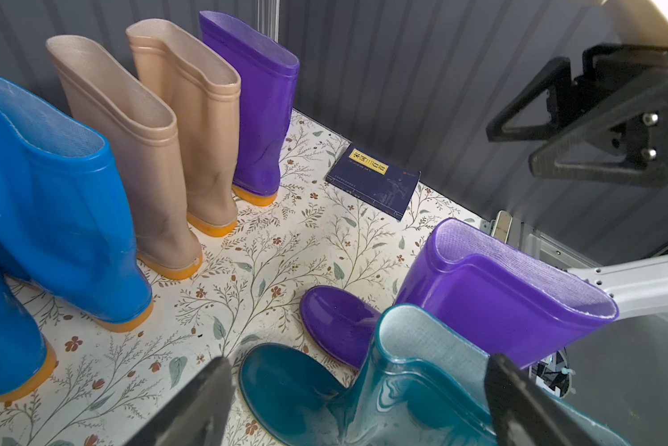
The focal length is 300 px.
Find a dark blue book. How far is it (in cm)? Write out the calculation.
Location: (376, 181)
Edges: (335, 163), (410, 197)
Size in pixels = √((410 - 335)² + (197 - 163)²) = 82 px
Real size ≈ 18.3 cm
Depth = focal length × real size / size in pixels = 300 × 18.3 / 82 = 67.0 cm
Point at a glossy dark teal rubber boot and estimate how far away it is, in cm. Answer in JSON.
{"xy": [411, 415], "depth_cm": 19.8}
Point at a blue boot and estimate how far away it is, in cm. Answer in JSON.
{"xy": [28, 164], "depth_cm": 22.6}
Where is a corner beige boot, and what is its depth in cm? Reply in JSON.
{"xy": [114, 105], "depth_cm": 25.9}
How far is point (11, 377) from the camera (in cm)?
29.4
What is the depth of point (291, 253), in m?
0.515
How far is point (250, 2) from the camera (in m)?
0.706
